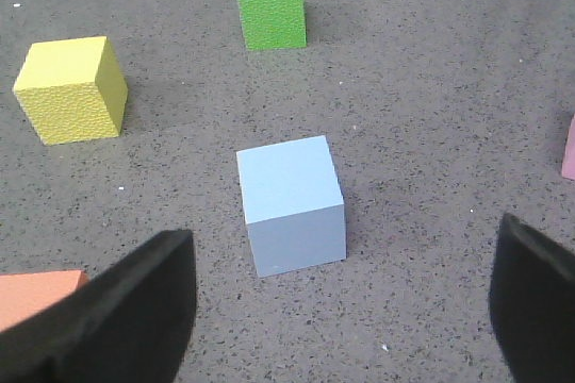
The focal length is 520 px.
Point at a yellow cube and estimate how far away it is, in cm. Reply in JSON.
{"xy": [69, 88], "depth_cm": 40.2}
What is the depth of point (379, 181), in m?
0.404
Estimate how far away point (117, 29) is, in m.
0.564
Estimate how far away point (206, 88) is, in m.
0.489
